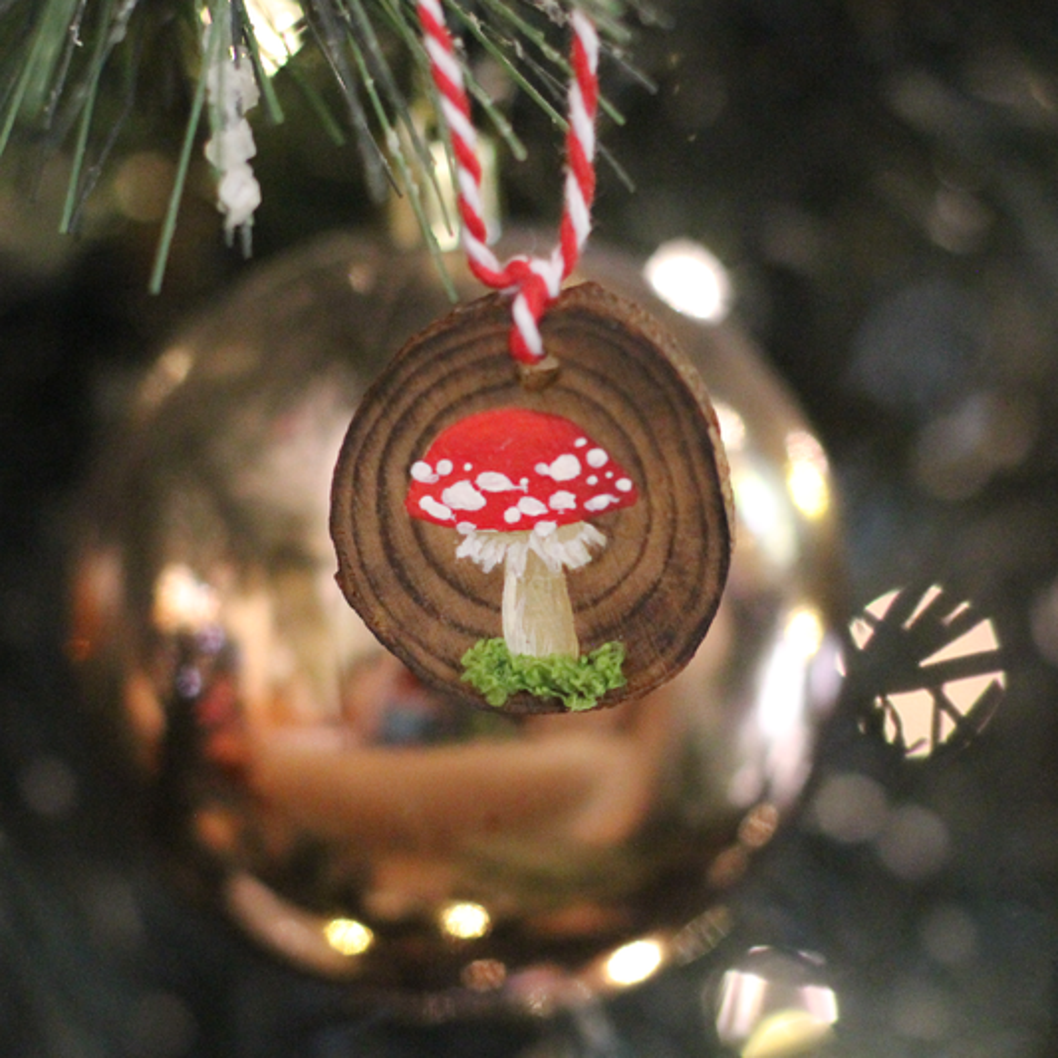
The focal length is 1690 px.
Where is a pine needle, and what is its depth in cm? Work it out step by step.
Pixel: (185, 159)
Endpoints: (153, 292), (215, 20)
Span in pixels = √((215 - 153)² + (292 - 20)²) = 279 px
Physical span ≈ 2.4 cm
Depth = focal length × physical span / span in pixels = 1690 × 2.4 / 279 = 14.5 cm
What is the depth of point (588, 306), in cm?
14.3
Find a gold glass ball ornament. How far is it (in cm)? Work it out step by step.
Pixel: (388, 753)
Endpoints: (108, 455), (739, 872)
Span in pixels = √((739 - 108)² + (872 - 455)²) = 756 px
Physical span ≈ 8.5 cm
Depth = focal length × physical span / span in pixels = 1690 × 8.5 / 756 = 19.0 cm
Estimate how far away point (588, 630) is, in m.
0.150
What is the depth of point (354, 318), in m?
0.191
